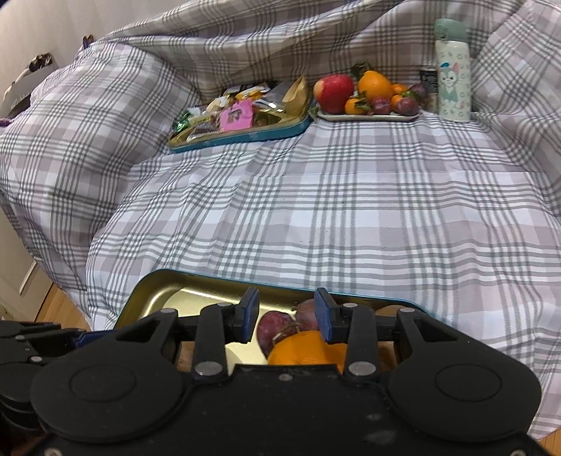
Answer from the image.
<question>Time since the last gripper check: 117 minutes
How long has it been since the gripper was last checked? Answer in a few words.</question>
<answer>117 minutes</answer>
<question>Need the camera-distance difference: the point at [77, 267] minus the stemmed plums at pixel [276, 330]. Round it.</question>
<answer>by 16 cm</answer>
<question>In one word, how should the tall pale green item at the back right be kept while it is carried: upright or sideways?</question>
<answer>Upright</answer>
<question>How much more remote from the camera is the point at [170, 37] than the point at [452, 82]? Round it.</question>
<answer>11 cm, approximately.</answer>
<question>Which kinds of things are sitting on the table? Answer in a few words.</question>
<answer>Fruit, trays, small packets, a plate, a bottle</answer>
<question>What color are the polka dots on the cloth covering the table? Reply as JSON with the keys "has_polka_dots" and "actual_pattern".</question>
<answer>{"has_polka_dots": false, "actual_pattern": "plaid"}</answer>
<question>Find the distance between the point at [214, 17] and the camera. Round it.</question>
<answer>41 cm.</answer>
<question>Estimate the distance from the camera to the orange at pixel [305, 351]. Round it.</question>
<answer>Close to 16 cm.</answer>
